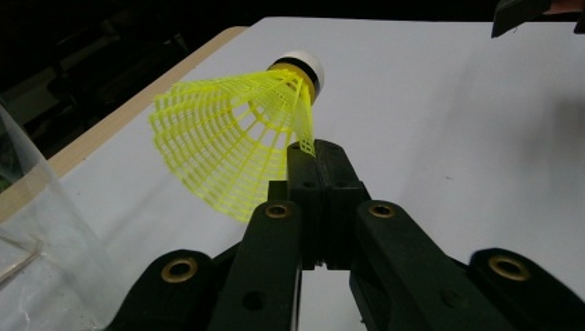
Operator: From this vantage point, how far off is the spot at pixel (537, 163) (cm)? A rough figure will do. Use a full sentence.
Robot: The distance between the lens and the spot at pixel (537, 163) is 24 cm.
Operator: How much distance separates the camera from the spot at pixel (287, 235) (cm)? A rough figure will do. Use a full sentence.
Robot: The depth at the spot at pixel (287, 235) is 7 cm.
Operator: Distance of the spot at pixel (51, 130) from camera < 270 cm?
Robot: yep
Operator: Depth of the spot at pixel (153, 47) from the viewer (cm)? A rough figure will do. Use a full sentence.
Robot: The spot at pixel (153, 47) is at a depth of 118 cm.
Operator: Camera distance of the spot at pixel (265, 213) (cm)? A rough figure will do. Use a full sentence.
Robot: The range from the camera to the spot at pixel (265, 213) is 7 cm.
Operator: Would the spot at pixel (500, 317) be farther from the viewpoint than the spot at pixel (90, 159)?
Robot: nope
